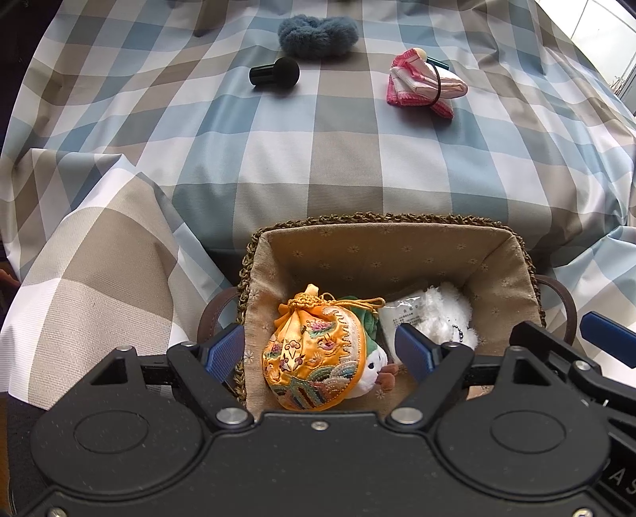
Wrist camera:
Pixel (344,385): less than 12 cm from camera? True or false?
Answer: False.
Could you estimate how far pixel (473,36) is from the camera (cm)? Tell me briefly.
Answer: I'd say 36.0 cm.
Distance of pixel (440,43) relative to pixel (542,378) (cm)? Tell me briefly.
Answer: Just about 51.7 cm.
Which of these two is further from the camera: pixel (440,43), pixel (553,317)? Tell me briefly.
Answer: The farther one is pixel (440,43).
